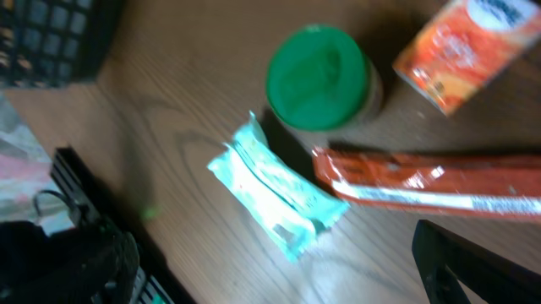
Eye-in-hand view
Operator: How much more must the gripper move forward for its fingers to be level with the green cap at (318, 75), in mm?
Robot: 100
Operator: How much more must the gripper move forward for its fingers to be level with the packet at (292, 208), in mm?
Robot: 130
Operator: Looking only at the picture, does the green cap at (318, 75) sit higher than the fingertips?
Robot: yes
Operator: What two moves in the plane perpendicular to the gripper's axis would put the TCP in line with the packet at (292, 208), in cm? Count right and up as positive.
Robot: [2.1, -7.7]
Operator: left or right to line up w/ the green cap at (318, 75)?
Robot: right
